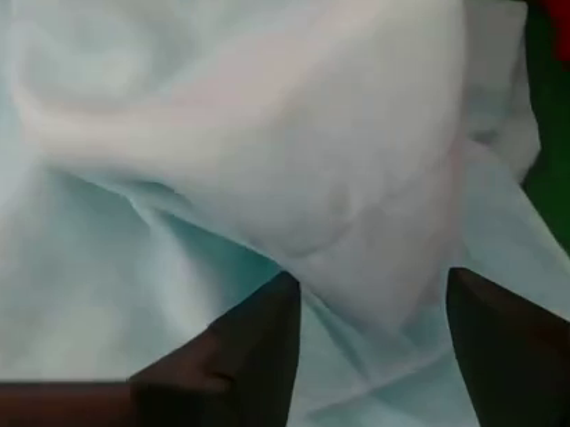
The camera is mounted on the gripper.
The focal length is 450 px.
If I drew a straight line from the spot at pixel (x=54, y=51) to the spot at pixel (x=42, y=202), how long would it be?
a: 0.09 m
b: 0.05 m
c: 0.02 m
b
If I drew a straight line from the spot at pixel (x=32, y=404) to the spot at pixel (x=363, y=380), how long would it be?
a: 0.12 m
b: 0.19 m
a
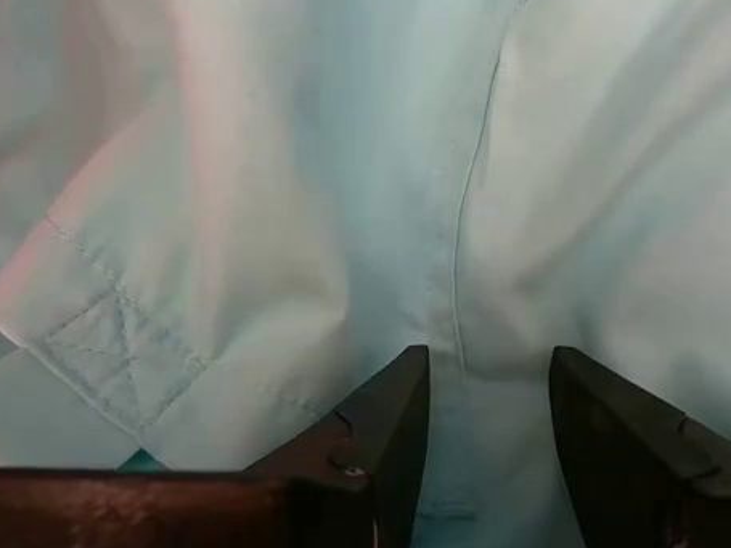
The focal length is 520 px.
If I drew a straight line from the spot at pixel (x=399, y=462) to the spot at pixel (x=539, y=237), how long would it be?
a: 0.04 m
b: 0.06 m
b
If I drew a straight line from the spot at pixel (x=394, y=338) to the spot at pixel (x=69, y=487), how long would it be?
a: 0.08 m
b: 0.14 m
a
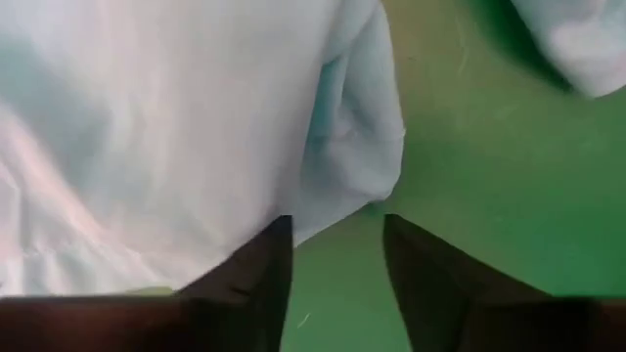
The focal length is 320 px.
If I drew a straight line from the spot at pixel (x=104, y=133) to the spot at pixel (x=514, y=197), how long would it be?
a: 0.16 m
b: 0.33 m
a
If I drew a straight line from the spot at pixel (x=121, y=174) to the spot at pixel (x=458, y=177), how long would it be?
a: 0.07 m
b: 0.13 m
b
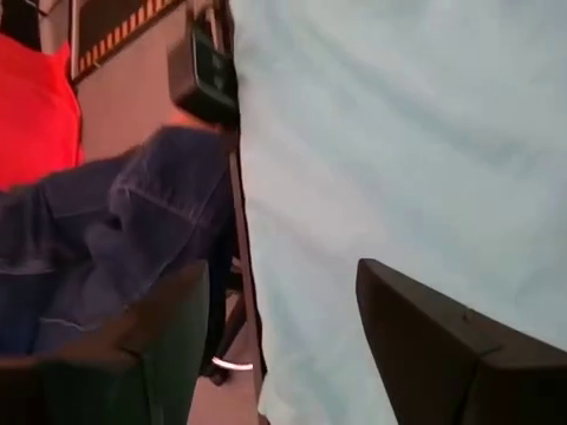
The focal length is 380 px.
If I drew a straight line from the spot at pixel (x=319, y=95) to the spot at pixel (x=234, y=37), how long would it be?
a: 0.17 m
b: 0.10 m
b
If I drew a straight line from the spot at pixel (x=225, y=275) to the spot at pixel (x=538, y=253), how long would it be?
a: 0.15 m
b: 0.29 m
b
